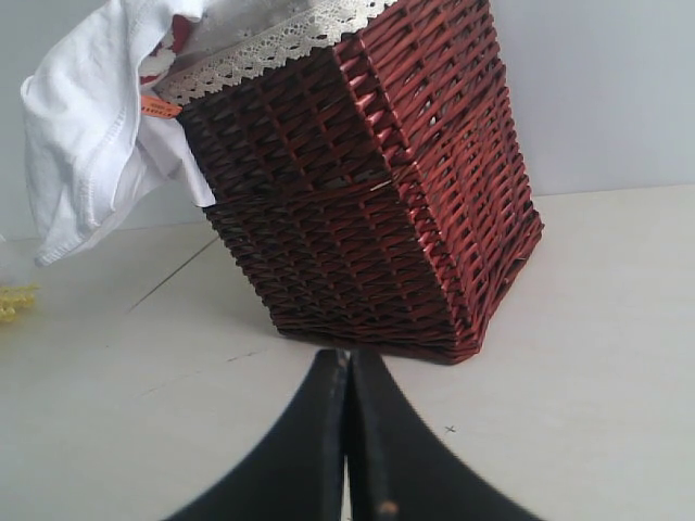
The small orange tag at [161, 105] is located 16.7 inches from the end effector's fingertips.
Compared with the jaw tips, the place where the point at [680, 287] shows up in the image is higher.
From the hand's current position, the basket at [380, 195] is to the right.
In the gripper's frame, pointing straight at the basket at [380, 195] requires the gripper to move down.
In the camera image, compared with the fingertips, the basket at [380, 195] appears higher.
